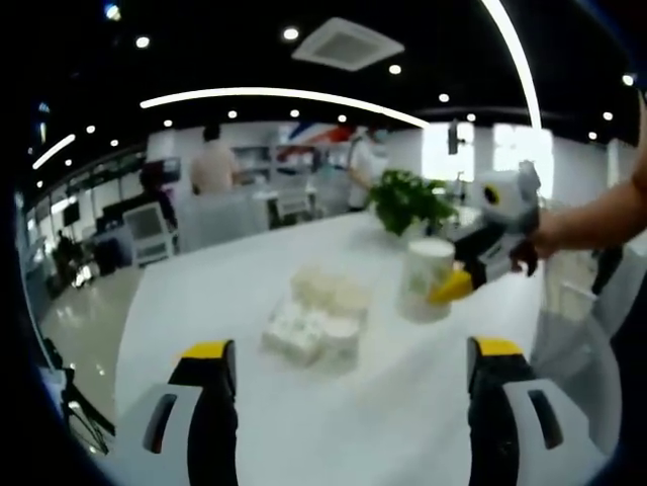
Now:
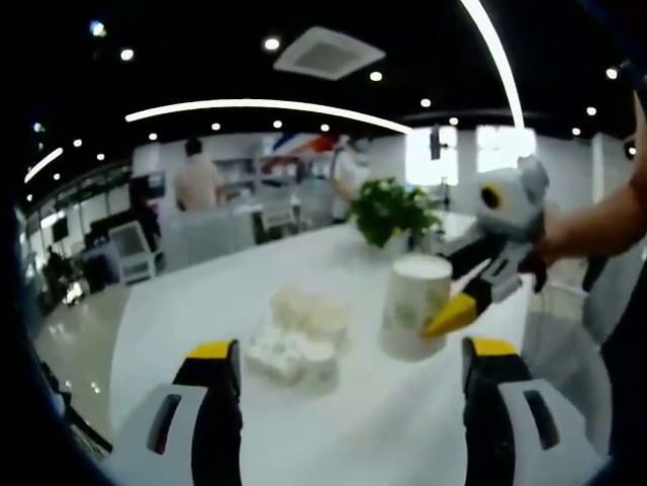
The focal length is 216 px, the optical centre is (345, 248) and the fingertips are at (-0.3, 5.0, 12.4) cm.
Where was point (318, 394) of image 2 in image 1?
[338, 372]
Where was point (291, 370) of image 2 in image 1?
[311, 347]
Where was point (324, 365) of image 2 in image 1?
[346, 341]
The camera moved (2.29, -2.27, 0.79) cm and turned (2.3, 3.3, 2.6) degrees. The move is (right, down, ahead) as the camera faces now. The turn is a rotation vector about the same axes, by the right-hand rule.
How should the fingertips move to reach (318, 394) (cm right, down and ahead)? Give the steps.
In image 1: (338, 372)
Lens distortion: too large to triangulate
Estimated depth ≈ 30.3 cm
Right of the camera ≈ -4.4 cm
Down from the camera ≈ 24.5 cm
Offset = (right, down, depth) − fingertips = (-4.4, 24.5, 30.3) − (-0.3, 5.0, 12.4) = (-4.1, 19.5, 17.9) cm
Between the fingers? no
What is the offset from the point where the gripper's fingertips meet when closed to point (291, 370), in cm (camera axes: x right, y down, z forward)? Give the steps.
In image 1: (311, 347)
Lens distortion: too large to triangulate
Estimated depth ≈ 30.9 cm
Right of the camera ≈ -8.8 cm
Down from the camera ≈ 20.0 cm
Offset = (right, down, depth) − fingertips = (-8.8, 20.0, 30.9) − (-0.3, 5.0, 12.4) = (-8.5, 15.0, 18.5) cm
Between the fingers? no
